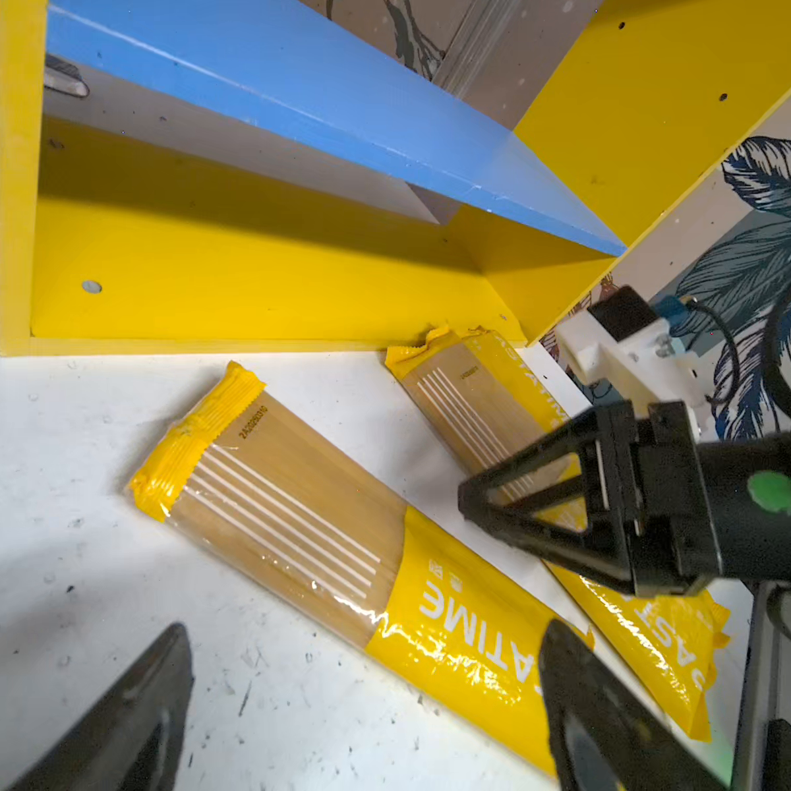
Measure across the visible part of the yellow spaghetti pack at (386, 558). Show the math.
True size ≈ 7.6 cm
Edge pixels: (337, 634), (417, 511)
Size in pixels = √((417 - 337)² + (634 - 511)²) = 147 px
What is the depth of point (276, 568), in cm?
19.8
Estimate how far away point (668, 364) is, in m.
0.234
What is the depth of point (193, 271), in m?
0.296
